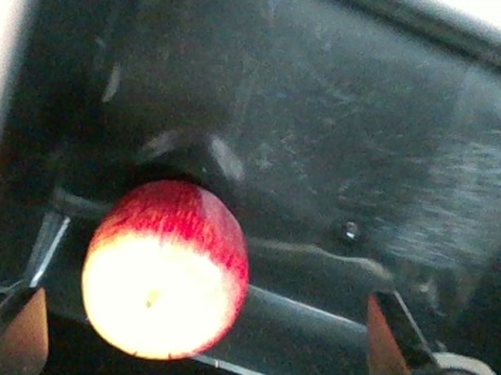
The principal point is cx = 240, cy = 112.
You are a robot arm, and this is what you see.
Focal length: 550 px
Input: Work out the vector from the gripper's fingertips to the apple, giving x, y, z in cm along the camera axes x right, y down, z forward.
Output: (-2.0, 0.1, 6.0)
